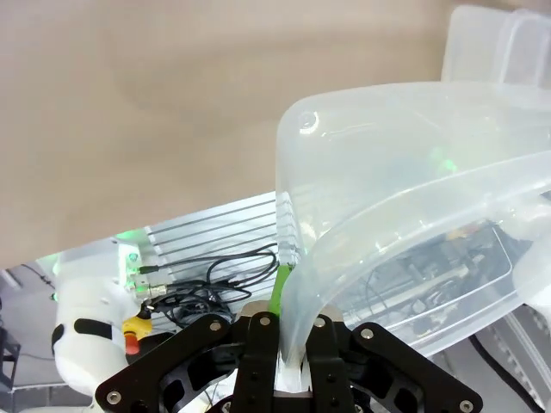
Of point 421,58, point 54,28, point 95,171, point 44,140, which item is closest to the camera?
point 54,28

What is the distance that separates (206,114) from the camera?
0.27m

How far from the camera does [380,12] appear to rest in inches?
9.82

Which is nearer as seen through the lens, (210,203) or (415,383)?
(415,383)

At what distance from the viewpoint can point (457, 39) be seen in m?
0.29

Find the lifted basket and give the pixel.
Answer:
[413, 172]

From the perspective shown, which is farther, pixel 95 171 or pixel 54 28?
pixel 95 171

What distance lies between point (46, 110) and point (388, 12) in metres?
0.33

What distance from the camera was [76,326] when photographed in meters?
0.34

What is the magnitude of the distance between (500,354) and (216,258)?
9.071 feet

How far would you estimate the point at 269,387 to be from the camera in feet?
0.27

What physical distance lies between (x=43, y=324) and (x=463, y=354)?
328.6 cm

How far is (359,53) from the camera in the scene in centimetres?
27.5

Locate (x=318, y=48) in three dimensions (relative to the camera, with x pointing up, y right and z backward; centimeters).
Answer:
(15.1, 3.9, -26.1)

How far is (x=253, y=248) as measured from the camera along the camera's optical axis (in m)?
0.63

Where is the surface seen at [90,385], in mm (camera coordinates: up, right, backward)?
(-224, -236, -304)

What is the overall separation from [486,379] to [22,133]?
301.4 cm

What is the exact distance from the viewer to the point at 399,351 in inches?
3.79
